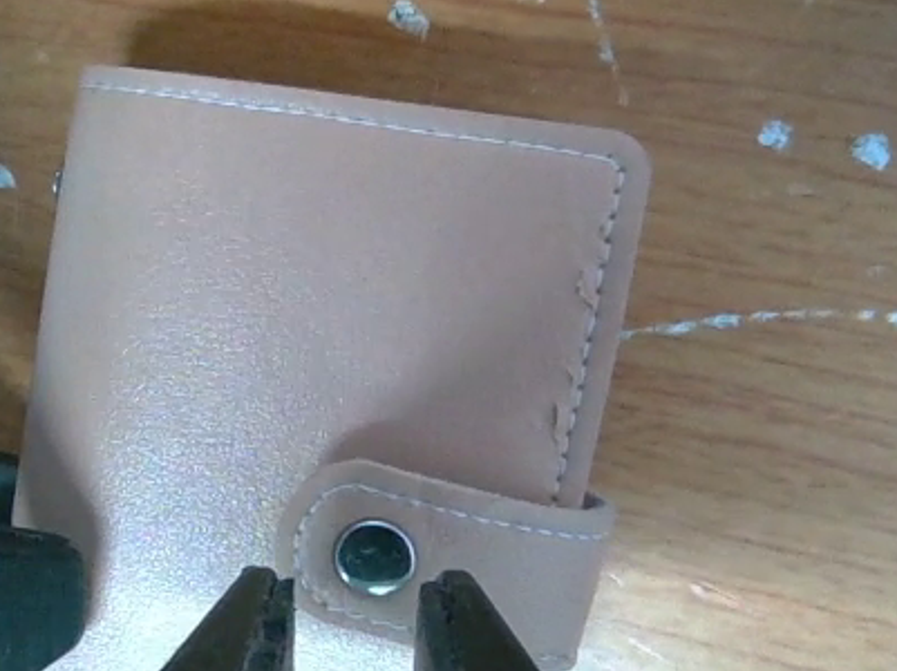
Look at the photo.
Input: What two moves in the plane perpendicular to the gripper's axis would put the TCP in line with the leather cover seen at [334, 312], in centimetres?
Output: Go 0.4 cm left and 2.2 cm up.
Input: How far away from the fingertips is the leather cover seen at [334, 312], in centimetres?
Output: Looks like 3.5 cm.
